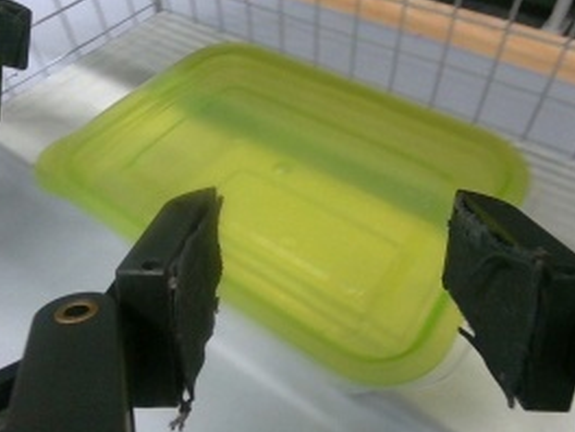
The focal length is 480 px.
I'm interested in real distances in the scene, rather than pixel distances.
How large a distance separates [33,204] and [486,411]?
0.744ft

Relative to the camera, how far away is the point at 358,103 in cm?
23.8

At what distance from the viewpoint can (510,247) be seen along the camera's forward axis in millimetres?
76

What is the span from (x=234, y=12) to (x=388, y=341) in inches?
10.54

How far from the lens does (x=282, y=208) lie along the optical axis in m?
0.214

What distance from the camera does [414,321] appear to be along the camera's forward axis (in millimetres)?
179

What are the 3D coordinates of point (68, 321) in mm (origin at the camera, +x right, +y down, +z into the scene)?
(-29, 14, 64)

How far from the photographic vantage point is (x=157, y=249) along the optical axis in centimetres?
7.3

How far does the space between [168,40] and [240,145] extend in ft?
0.414

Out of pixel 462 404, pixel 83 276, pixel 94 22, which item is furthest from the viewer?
pixel 94 22

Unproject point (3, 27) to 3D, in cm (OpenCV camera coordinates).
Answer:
(-10.2, -6.7, 16.6)

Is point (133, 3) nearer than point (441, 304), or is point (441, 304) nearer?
point (441, 304)

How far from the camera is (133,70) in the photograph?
29.3 centimetres

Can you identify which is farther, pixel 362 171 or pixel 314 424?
pixel 362 171

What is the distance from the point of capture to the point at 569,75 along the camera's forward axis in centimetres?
29.0

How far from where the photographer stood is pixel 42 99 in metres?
0.277

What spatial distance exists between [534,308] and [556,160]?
19.7 centimetres

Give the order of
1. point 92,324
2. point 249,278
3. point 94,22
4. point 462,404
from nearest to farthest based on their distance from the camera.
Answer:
point 92,324 → point 462,404 → point 249,278 → point 94,22

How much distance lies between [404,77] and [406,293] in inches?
5.97

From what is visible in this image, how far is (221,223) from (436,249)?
93 millimetres

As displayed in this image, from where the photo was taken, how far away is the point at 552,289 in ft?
0.218

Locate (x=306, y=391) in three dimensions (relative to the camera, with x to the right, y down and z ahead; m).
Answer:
(0.007, 0.066, 0.179)

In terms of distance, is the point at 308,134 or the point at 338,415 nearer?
the point at 338,415
